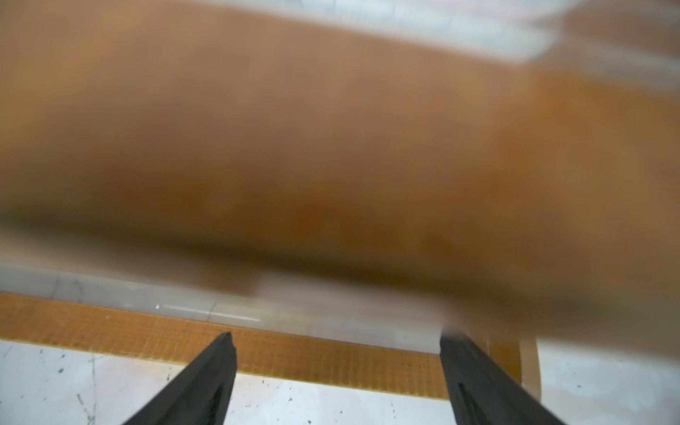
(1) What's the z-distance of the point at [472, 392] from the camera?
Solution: 7.4cm
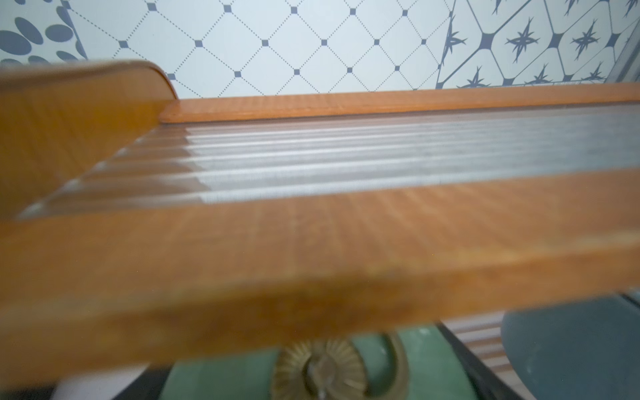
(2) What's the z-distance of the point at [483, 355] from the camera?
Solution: 14.6cm
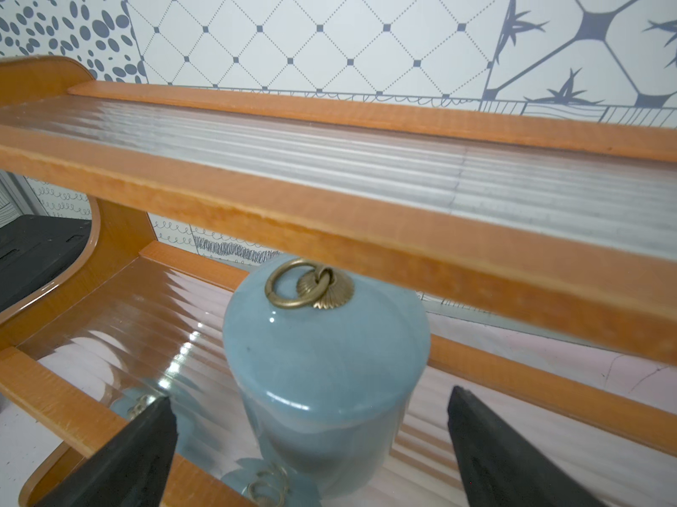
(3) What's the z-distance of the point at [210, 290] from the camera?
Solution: 23.1cm
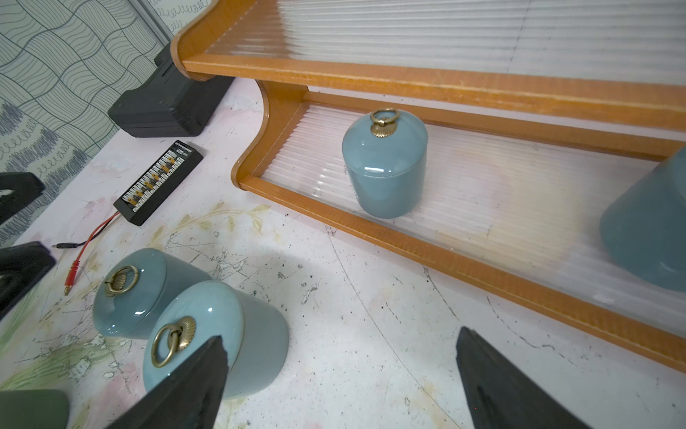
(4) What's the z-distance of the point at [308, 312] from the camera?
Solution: 25.0cm
